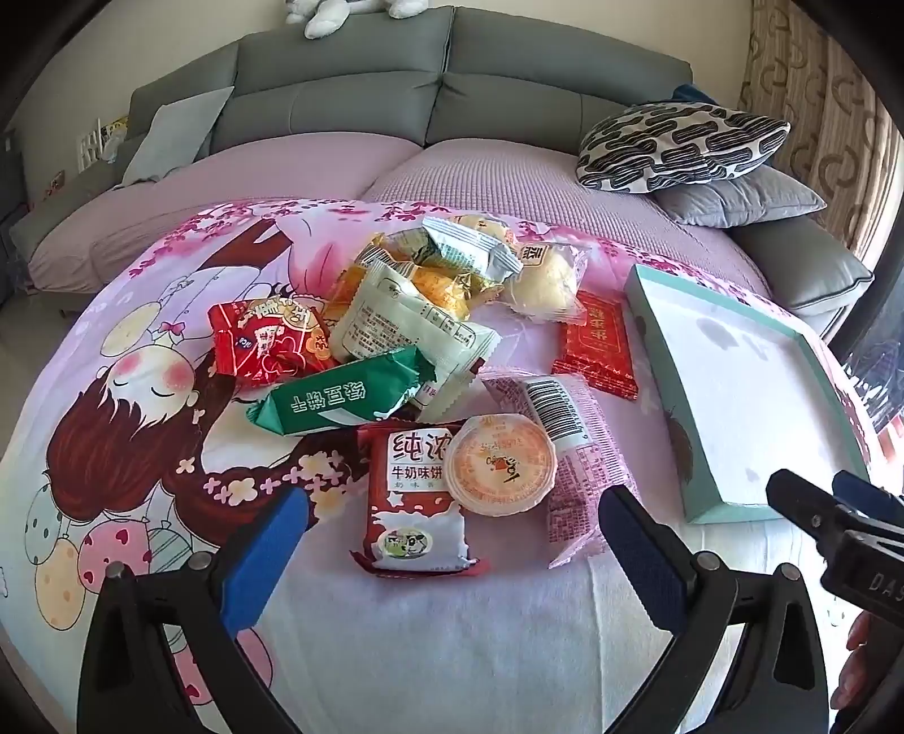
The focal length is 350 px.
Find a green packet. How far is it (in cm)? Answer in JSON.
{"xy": [338, 401], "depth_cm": 14.4}
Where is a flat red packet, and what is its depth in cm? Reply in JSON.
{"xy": [598, 344], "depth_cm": 22.3}
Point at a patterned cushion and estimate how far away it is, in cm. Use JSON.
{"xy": [678, 147], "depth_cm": 36.2}
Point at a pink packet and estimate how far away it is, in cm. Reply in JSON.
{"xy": [571, 451], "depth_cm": 14.0}
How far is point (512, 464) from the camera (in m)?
0.137
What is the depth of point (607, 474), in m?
0.134
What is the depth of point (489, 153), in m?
0.581
